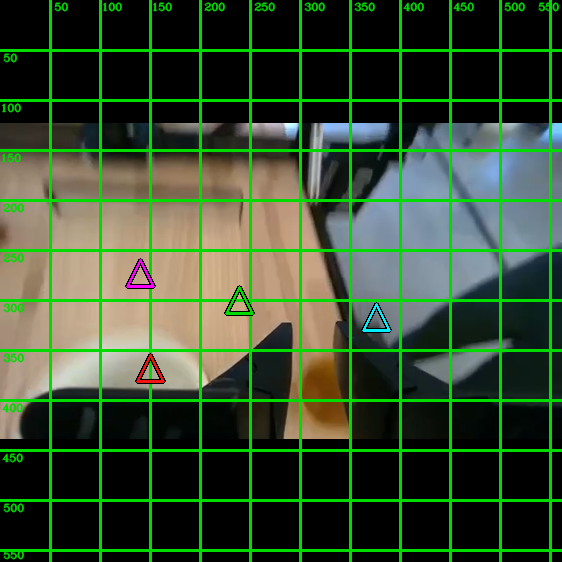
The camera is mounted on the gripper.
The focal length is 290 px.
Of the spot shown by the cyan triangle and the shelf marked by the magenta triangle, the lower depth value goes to the shelf marked by the magenta triangle.
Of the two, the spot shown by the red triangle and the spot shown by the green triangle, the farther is the spot shown by the green triangle.
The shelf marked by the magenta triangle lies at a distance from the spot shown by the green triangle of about 4.3 inches.
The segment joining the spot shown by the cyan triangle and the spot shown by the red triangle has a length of 51.1 inches.
